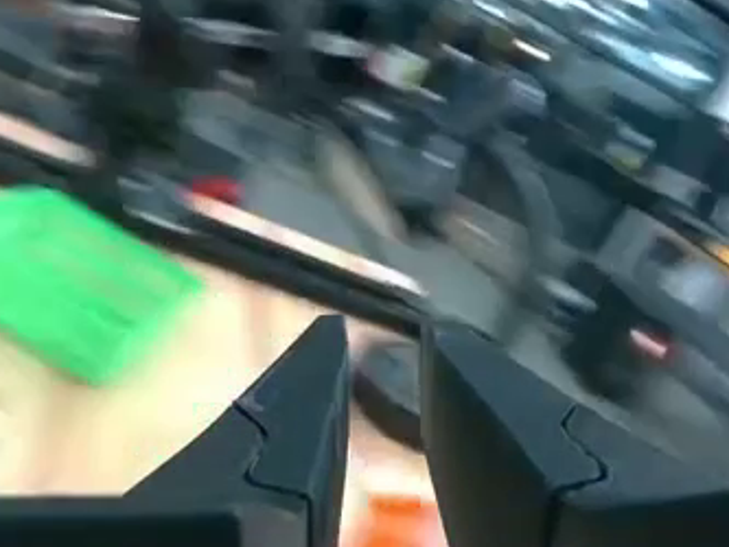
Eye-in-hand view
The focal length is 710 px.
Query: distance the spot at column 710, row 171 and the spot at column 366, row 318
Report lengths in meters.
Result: around 3.629m
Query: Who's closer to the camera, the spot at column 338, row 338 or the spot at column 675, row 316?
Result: the spot at column 338, row 338
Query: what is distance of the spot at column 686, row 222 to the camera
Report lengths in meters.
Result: around 3.657m
